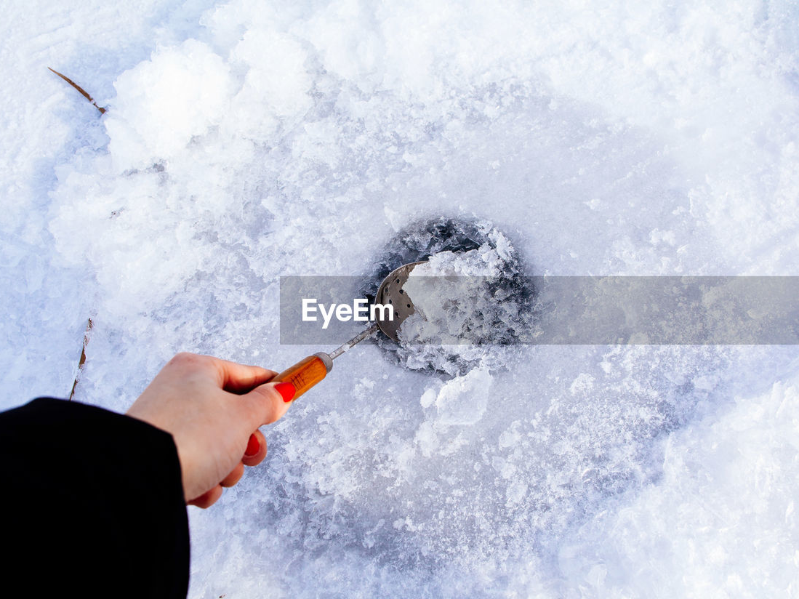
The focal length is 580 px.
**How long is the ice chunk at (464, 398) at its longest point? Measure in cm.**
about 7.1 centimetres

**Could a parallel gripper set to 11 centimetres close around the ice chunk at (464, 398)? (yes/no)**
yes

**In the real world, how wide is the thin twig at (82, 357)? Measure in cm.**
about 0.6 centimetres

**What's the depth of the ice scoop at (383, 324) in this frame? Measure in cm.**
about 61.2 centimetres

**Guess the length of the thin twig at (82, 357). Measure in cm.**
about 8.9 centimetres

